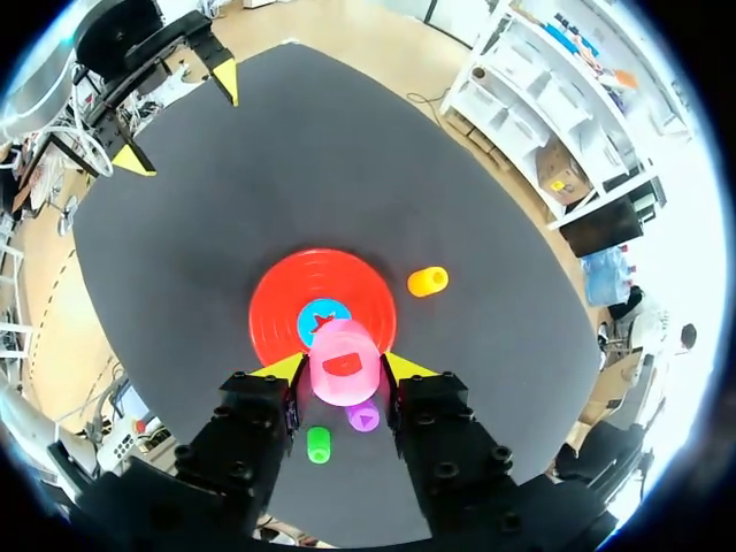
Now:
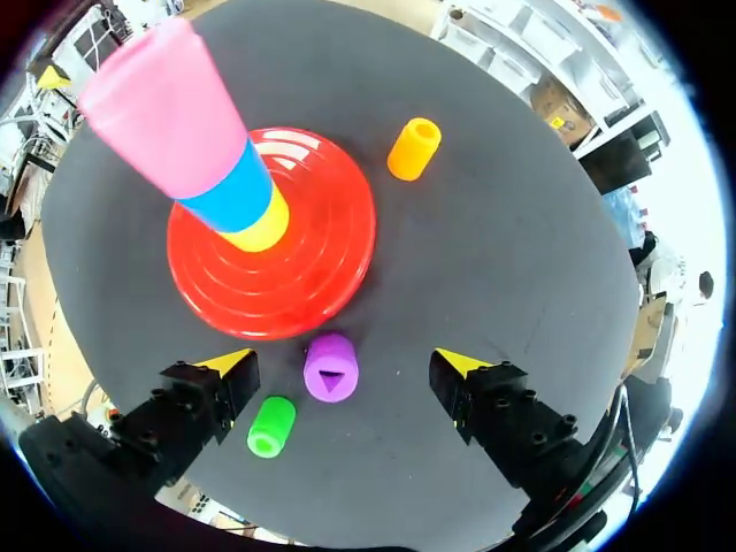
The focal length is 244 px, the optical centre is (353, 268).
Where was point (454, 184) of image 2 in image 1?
[451, 299]
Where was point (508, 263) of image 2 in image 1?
[478, 352]
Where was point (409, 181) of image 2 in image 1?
[423, 297]
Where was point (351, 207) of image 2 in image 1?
[385, 323]
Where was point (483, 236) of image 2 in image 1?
[463, 335]
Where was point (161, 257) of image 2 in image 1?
[238, 329]
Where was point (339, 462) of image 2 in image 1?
[353, 470]
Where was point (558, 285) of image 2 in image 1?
[514, 365]
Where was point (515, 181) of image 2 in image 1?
[496, 292]
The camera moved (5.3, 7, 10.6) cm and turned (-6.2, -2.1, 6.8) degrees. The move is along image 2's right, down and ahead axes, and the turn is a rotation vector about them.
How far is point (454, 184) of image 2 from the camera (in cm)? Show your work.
In image 1: (451, 299)
Lens distortion: too large to triangulate
Depth by eye ≈ 20.2 cm
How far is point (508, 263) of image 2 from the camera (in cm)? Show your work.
In image 1: (478, 352)
Lens distortion: too large to triangulate
Depth by eye ≈ 19.9 cm
